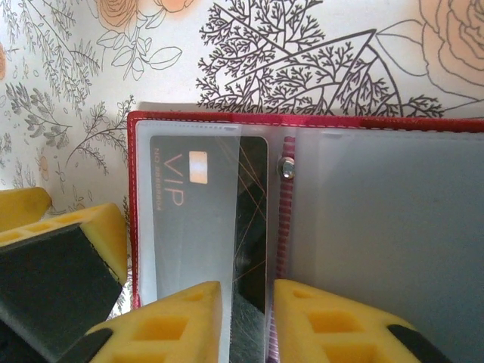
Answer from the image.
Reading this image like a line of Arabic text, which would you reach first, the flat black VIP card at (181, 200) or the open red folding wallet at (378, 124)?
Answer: The open red folding wallet
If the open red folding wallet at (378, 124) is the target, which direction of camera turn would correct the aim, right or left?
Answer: Right
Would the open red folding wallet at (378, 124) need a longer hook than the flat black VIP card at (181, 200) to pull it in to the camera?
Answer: No
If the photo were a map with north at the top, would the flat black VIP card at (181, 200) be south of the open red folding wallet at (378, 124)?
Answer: Yes
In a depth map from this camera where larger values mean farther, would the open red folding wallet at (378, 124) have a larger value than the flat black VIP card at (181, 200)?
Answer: No
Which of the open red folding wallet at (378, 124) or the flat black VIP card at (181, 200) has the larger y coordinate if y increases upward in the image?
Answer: The open red folding wallet
